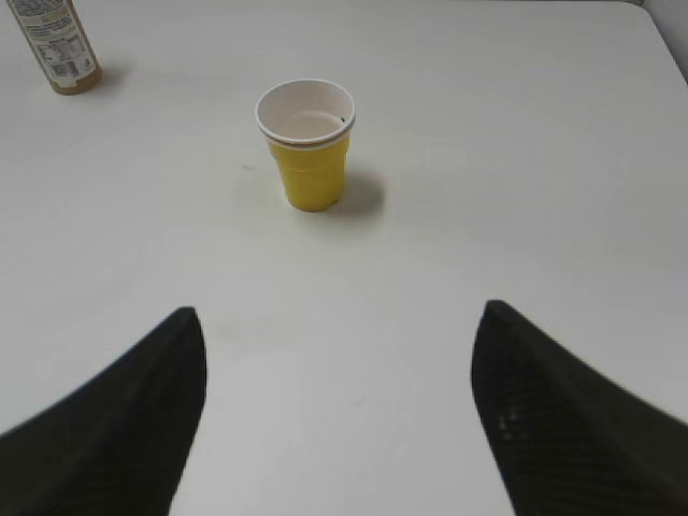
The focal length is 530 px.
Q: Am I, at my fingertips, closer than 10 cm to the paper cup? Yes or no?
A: no
